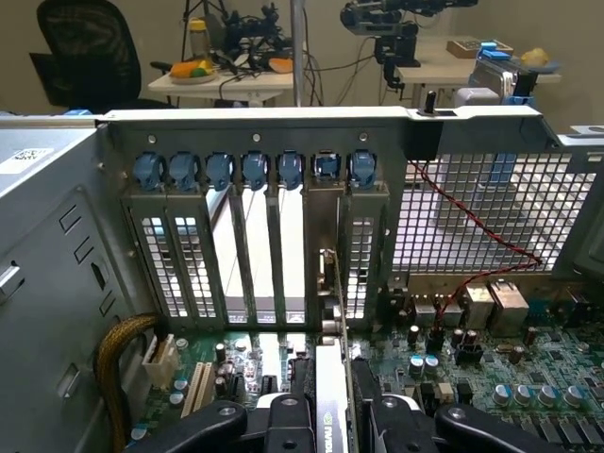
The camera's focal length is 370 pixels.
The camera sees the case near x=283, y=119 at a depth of 187 millimeters.
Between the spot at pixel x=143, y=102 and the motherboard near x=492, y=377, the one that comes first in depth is the motherboard near x=492, y=377.
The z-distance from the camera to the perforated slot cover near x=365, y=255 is 225 millimeters.
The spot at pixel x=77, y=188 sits 172 millimeters from the camera.
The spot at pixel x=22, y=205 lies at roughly 139 millimeters from the camera.
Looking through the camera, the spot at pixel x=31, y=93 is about 3174 millimeters away.
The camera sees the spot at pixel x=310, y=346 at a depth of 252 millimeters.
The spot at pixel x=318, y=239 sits 218 millimeters from the camera.
